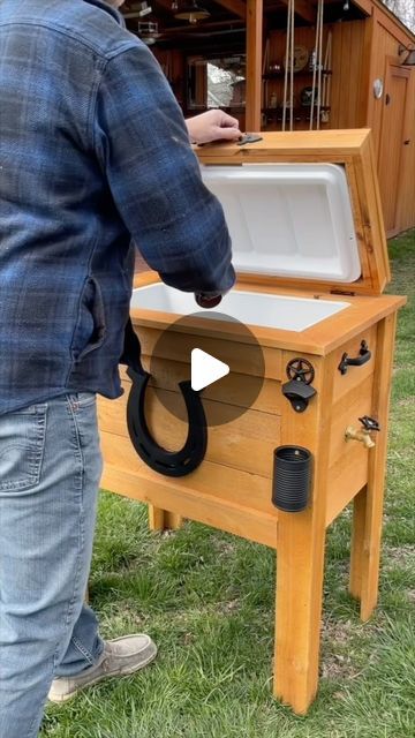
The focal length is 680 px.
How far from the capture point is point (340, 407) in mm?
1525

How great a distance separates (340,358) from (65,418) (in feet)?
2.11

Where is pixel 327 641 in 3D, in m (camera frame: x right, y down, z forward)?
(0.33, 0.75, 1.88)

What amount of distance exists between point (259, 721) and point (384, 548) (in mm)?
874

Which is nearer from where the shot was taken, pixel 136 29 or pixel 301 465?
pixel 301 465

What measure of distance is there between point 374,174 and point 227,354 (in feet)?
1.73

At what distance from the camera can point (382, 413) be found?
180cm

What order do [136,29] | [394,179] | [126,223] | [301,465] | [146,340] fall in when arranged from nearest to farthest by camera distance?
1. [126,223]
2. [301,465]
3. [146,340]
4. [136,29]
5. [394,179]

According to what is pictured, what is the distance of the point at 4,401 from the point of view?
1035mm

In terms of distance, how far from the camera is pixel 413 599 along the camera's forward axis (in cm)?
203

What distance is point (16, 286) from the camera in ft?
3.30

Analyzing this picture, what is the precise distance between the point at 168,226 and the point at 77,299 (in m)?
0.18

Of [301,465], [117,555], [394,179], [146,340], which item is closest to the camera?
[301,465]

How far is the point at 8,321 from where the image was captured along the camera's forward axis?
1020mm

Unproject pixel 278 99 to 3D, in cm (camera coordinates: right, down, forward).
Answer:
(80, -302, 761)

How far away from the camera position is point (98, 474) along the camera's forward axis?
118cm

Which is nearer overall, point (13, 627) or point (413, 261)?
point (13, 627)

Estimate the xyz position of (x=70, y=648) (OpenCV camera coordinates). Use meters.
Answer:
(-0.33, 0.68, 1.66)

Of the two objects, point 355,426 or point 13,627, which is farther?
point 355,426

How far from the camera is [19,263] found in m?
1.00

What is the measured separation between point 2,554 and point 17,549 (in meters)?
0.04

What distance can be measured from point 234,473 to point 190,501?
152mm

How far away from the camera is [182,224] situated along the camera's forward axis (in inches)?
39.9
